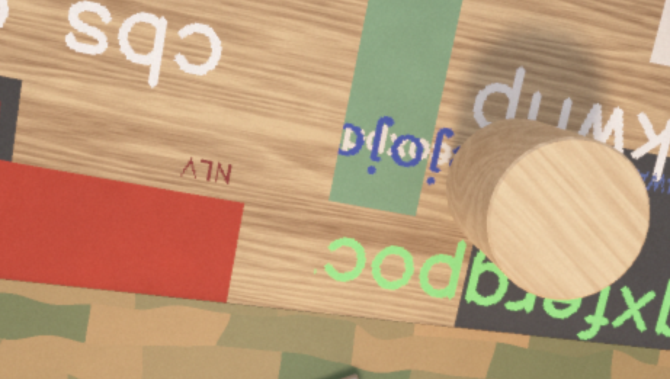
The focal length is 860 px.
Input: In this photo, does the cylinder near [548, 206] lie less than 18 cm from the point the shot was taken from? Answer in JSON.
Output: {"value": false}
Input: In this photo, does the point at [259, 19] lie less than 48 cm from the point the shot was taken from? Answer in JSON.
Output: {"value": true}
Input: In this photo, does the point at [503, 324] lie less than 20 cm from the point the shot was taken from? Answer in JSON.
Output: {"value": false}
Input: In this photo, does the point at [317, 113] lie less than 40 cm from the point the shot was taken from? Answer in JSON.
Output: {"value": true}
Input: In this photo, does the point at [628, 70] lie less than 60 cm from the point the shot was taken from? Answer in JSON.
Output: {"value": true}
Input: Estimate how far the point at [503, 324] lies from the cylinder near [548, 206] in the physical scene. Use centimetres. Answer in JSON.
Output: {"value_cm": 7.5}
